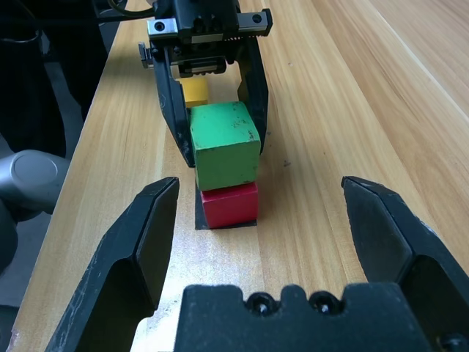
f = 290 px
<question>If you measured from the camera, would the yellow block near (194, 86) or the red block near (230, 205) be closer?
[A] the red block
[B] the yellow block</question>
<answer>[A] the red block</answer>
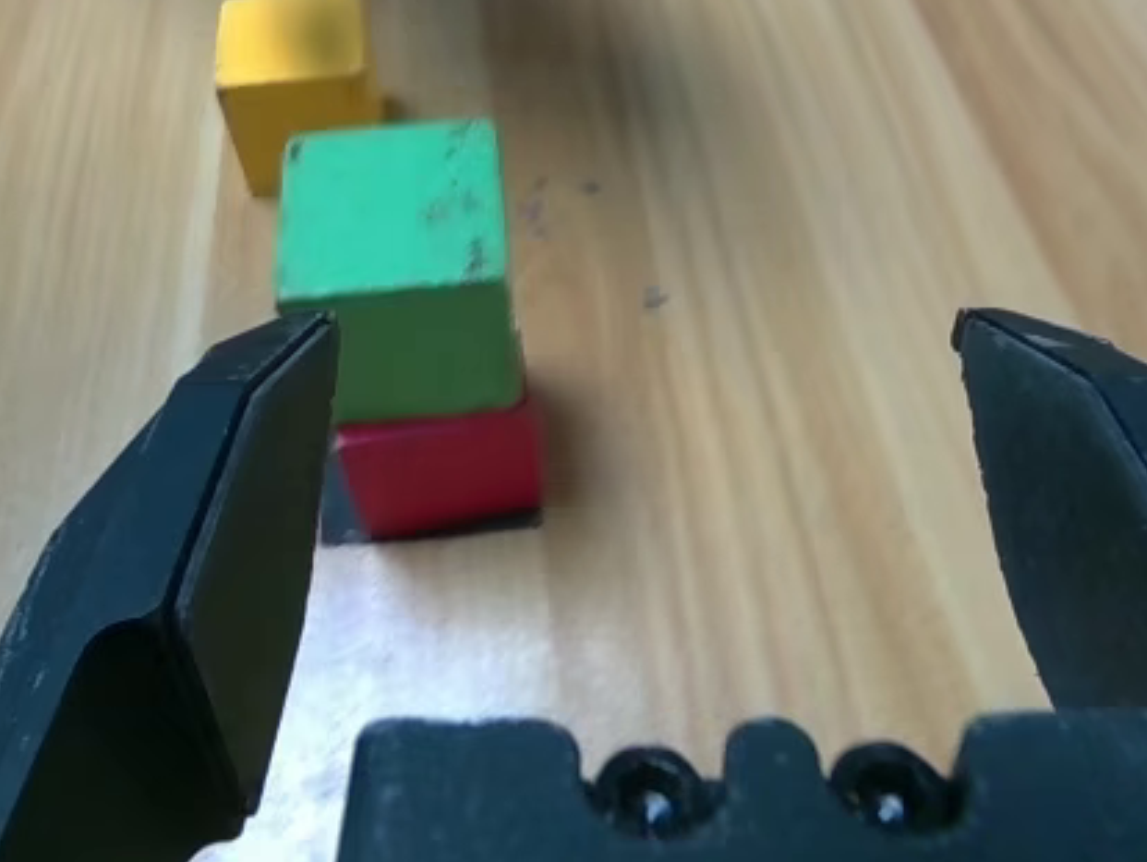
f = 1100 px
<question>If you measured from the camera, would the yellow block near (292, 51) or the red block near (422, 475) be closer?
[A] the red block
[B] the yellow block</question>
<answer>[A] the red block</answer>
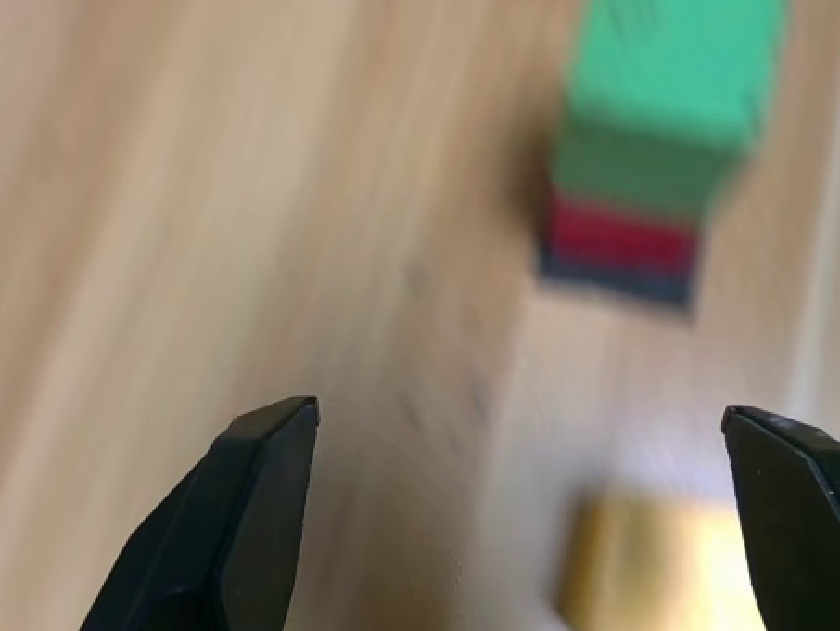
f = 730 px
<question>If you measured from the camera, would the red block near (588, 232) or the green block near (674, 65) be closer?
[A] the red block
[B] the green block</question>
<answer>[B] the green block</answer>
